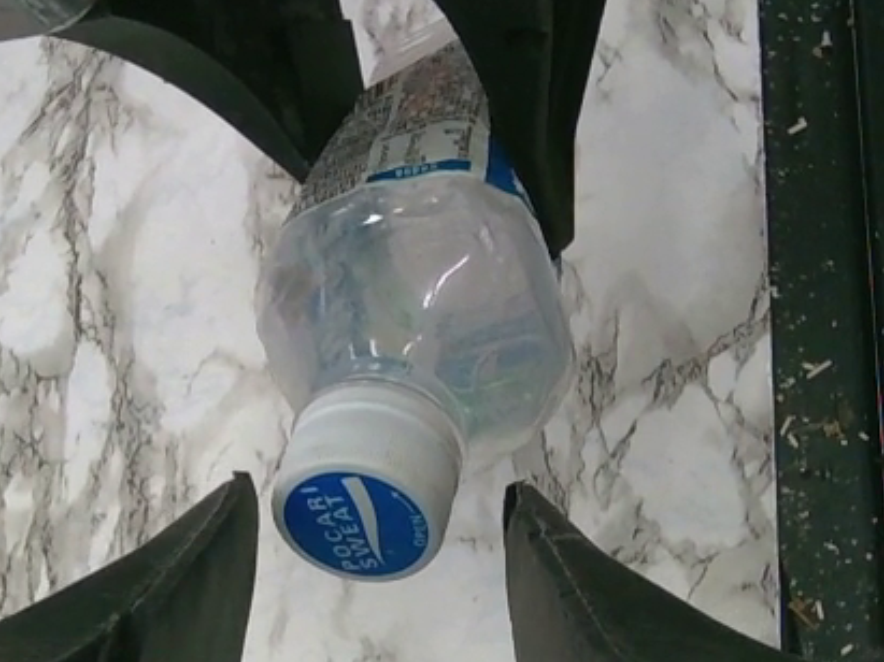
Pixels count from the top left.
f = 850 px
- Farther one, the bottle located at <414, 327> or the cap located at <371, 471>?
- the bottle
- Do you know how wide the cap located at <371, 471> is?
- 0.03 m
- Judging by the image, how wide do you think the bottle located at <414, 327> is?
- 0.06 m
